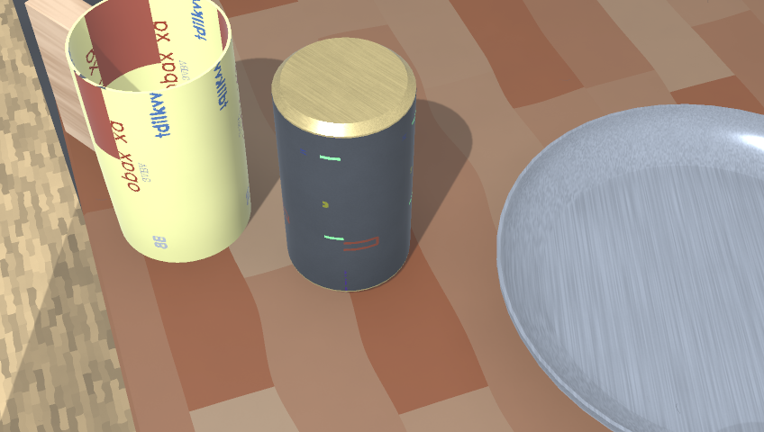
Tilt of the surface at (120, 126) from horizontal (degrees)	90 deg
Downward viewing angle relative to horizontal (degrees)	50 deg
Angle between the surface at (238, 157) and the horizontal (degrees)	89 deg
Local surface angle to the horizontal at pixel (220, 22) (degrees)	90 deg
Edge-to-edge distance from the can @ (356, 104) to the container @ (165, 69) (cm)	2.4 cm
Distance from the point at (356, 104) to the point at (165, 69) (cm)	13.8 cm
